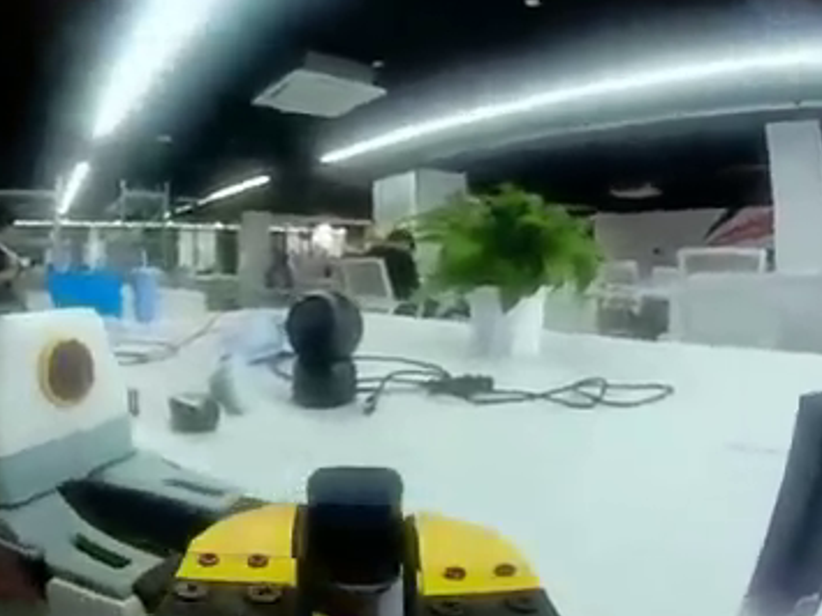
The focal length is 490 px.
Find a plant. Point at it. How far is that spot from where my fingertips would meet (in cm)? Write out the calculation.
Where the fingertips would meet: pixel (416, 481), depth ≈ 12.8 cm
Plant: pixel (505, 239), depth ≈ 82.9 cm
Forward = object depth - fingertip depth = 82.9 - 12.8 = 70.1 cm
Right of the fingertips ≈ 21.3 cm
Down from the fingertips ≈ -12.5 cm
Straight-line distance = sqrt(forward^2 + right^2 + down^2) = sqrt(70.1^2 + 21.3^2 + (-12.5)^2) = 74.3 cm
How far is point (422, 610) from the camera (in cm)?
6.6
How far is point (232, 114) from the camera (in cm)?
455.9
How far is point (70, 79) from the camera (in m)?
3.390
